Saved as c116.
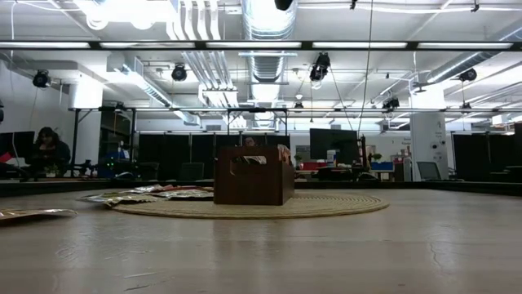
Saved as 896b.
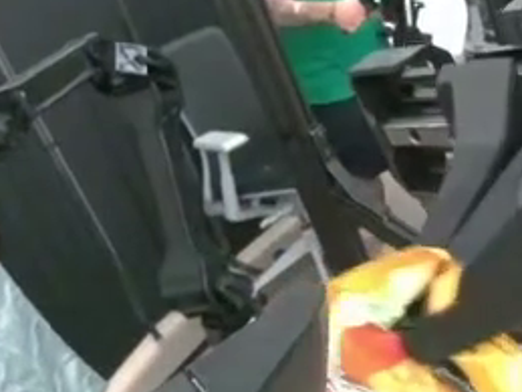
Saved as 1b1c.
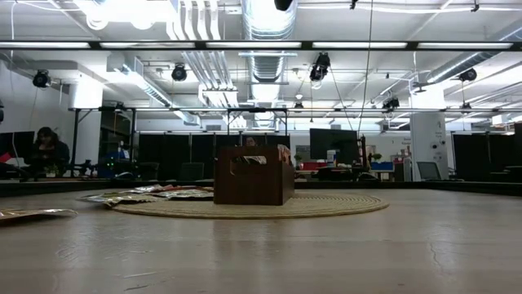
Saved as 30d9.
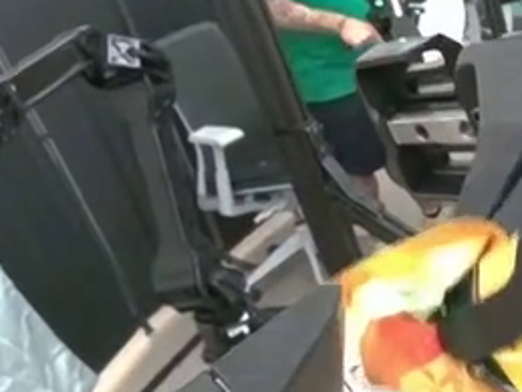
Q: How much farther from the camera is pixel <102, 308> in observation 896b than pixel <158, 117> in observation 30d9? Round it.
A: 2.05 m.
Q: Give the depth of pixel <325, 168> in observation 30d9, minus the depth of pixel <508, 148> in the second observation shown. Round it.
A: 0.49 m.
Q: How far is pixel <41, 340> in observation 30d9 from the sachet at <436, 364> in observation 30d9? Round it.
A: ~2.65 m.
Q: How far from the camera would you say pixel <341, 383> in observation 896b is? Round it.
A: ~0.14 m.
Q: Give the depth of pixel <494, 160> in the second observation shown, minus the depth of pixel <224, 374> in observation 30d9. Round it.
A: 0.08 m.
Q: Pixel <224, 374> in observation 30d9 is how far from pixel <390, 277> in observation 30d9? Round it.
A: ~0.05 m.
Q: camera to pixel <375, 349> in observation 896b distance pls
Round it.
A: ~0.13 m.
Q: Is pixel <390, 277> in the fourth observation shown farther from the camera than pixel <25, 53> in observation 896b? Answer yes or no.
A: No.
